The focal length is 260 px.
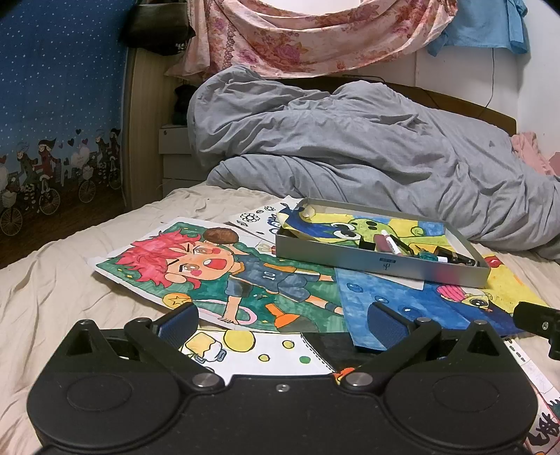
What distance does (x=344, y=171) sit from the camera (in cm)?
65.2

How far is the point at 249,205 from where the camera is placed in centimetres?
63.6

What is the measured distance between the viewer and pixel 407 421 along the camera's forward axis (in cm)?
4.3

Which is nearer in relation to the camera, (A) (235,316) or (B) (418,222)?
(A) (235,316)

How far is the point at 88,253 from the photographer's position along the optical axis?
337 millimetres

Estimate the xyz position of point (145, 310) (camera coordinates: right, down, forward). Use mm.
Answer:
(-150, 75, 252)

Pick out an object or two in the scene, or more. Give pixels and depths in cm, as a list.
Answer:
- red-haired cartoon drawing [217,273]: 34.3 cm
- crumpled grey duvet [350,140]: 64.6 cm
- shallow grey metal tray [378,261]: 36.3 cm

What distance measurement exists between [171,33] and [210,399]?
1050 millimetres

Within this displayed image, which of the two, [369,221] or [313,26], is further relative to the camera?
[313,26]

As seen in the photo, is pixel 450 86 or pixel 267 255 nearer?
pixel 267 255

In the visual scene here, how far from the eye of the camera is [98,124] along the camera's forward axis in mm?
672

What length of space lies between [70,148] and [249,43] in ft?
2.508

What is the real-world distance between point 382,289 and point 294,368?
187 millimetres

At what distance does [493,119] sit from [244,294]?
1.366 m

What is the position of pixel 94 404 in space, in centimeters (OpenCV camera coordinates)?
(-4.6, 4.0, 4.2)

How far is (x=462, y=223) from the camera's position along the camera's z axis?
1.716ft

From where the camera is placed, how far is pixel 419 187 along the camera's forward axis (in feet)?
1.918

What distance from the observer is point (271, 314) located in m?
0.277
